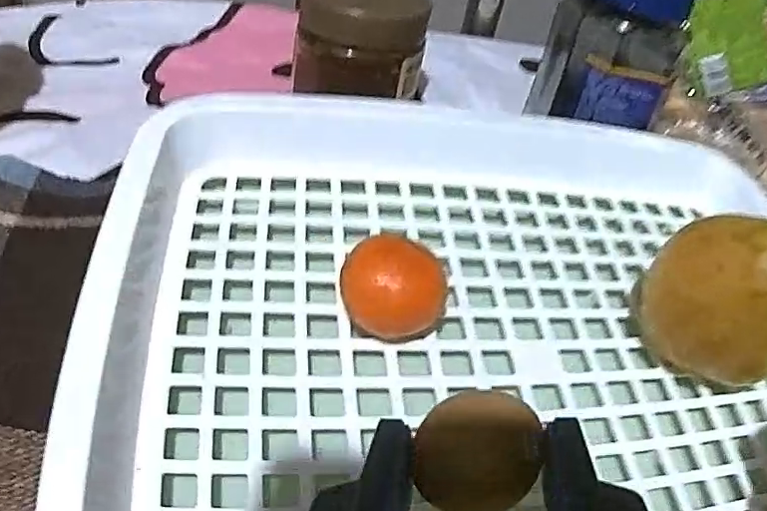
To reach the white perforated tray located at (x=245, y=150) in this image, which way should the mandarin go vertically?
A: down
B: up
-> B: up
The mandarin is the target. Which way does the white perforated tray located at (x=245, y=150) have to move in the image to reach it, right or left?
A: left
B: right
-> B: right
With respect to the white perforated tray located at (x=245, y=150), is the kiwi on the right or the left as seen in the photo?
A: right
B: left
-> A: right
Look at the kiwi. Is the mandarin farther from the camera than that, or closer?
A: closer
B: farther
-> B: farther
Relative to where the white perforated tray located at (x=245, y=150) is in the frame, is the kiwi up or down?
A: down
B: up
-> A: down
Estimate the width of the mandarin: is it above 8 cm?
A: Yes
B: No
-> B: No
